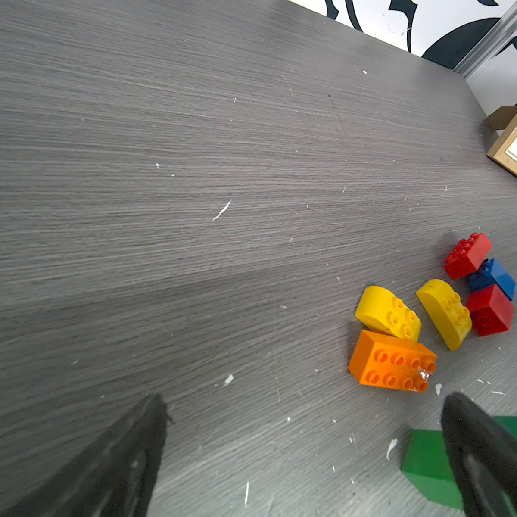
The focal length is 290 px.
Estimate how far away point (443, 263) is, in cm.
34.7
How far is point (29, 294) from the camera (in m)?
0.152
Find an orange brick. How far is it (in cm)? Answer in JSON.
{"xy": [387, 363], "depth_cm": 21.3}
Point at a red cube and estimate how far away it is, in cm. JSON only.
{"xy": [491, 309], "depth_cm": 29.9}
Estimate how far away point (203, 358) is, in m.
0.179
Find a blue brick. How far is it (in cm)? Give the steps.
Position in the image: (491, 275)
Endpoints: (473, 273), (514, 282)
Size in the image = √((514 − 473)² + (282 − 273)²) = 42 px
Real size ≈ 4.8 cm
Distance = focal length × real size ÷ size in the image = 290 × 4.8 ÷ 42 = 33.1 cm
